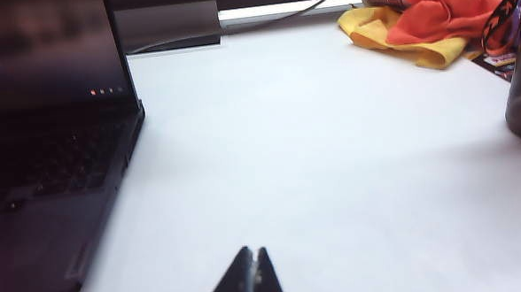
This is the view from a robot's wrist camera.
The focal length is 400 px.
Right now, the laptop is 44 centimeters from the gripper tips.
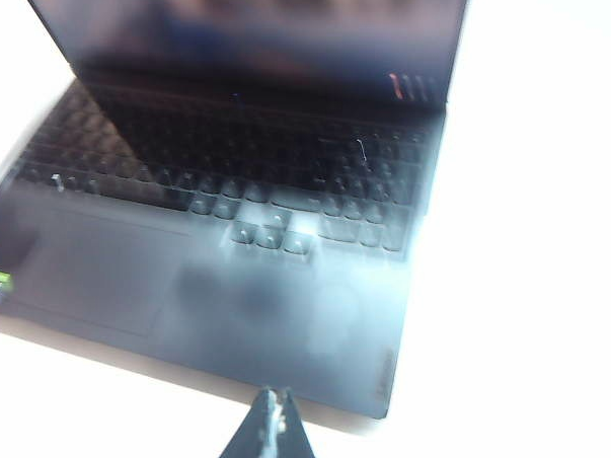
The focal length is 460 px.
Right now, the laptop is 26 centimeters from the gripper tips.
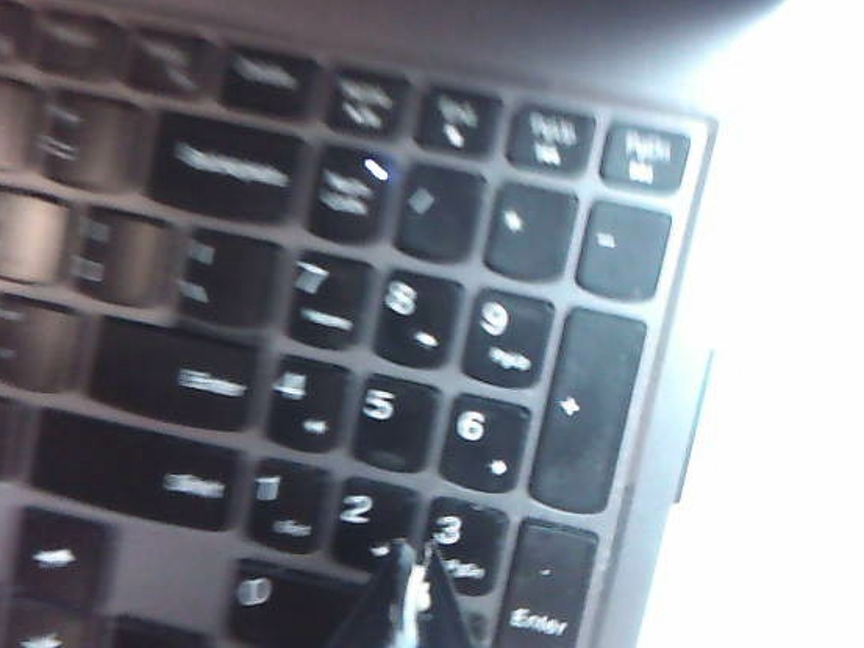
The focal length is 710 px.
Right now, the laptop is 6 centimeters from the gripper tips.
